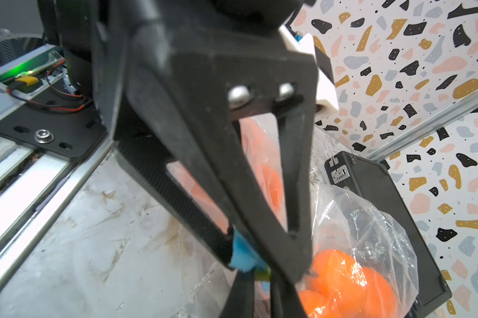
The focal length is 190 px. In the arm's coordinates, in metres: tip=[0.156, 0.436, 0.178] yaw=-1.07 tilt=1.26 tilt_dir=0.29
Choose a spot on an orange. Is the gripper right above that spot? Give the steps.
Orange: pixel (336, 280)
Where the gripper would land: (180, 294)
Error right in the image ≈ 0.150 m
Error up in the image ≈ 0.016 m
Image right, in the arm's axes = (cos(yaw), sin(yaw)) = (cos(-1.07), sin(-1.07)) = (0.480, -0.877)
Image up, in the arm's axes = (-sin(yaw), cos(yaw)) = (0.877, 0.480)
Move = error right × image right + error up × image up = 0.150 × (0.480, -0.877) + 0.016 × (0.877, 0.480) = (0.086, -0.124) m
Target = tip + move = (0.156, 0.436) + (0.086, -0.124) = (0.242, 0.312) m
Length of the move = √(0.086² + (-0.124)²) = 0.151 m
Lined up (within 0.02 m)? 0.151 ≥ 0.02, so no
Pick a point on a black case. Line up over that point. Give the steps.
Black case: pixel (362, 176)
Where the gripper would land: (180, 294)
Error right in the image ≈ 0.324 m
Error up in the image ≈ 0.223 m
Image right, in the arm's axes = (cos(yaw), sin(yaw)) = (cos(-1.07), sin(-1.07)) = (0.480, -0.877)
Image up, in the arm's axes = (-sin(yaw), cos(yaw)) = (0.877, 0.480)
Move = error right × image right + error up × image up = 0.324 × (0.480, -0.877) + 0.223 × (0.877, 0.480) = (0.351, -0.177) m
Target = tip + move = (0.156, 0.436) + (0.351, -0.177) = (0.507, 0.259) m
Length of the move = √(0.351² + (-0.177)²) = 0.393 m
Lined up to begin with (within 0.02 m)? 0.393 ≥ 0.02, so no
